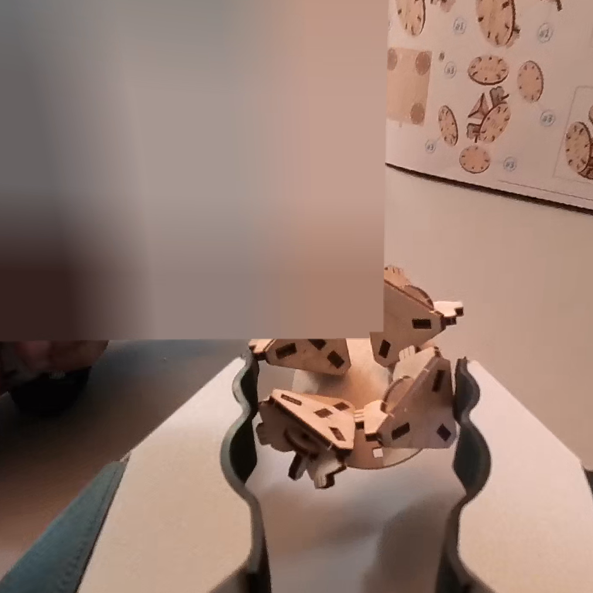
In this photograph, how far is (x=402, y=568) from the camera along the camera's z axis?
0.148 metres

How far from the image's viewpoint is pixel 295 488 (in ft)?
0.604

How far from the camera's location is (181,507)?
7.8 cm

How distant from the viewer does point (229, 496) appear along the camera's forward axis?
8.0 centimetres

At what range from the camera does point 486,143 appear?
0.289 meters

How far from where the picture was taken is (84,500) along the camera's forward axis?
82mm

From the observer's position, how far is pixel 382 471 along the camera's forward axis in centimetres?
17.8

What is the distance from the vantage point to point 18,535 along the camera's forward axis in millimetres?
206

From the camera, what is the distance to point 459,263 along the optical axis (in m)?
0.257
